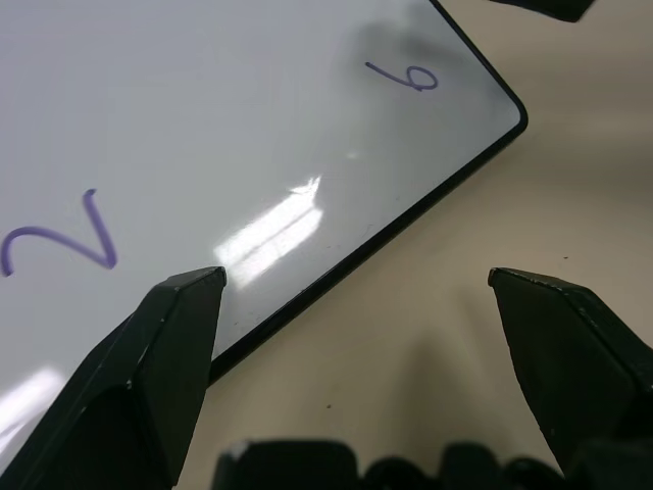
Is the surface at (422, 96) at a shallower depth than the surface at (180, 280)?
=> no
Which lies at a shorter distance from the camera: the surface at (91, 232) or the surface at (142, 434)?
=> the surface at (142, 434)
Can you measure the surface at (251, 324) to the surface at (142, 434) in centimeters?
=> approximately 5.8 cm
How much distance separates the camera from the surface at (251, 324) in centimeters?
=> approximately 12.0 cm
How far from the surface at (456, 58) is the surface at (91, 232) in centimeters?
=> approximately 17.2 cm
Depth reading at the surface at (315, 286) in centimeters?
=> approximately 13.0 cm
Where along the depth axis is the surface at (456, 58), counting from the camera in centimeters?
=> approximately 18.9 cm
